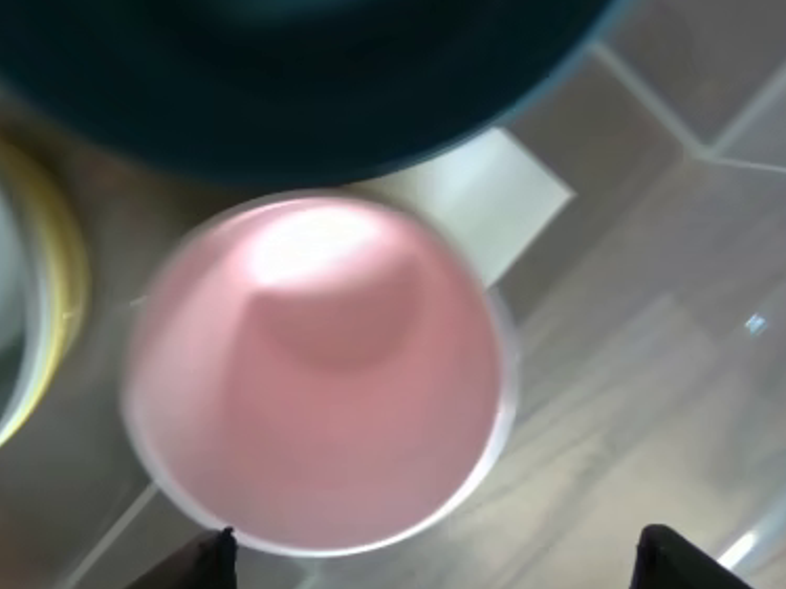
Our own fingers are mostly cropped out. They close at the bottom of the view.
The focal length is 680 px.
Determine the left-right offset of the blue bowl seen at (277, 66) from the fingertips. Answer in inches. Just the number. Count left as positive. 1.6
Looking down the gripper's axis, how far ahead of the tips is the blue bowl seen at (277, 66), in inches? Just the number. 5.7
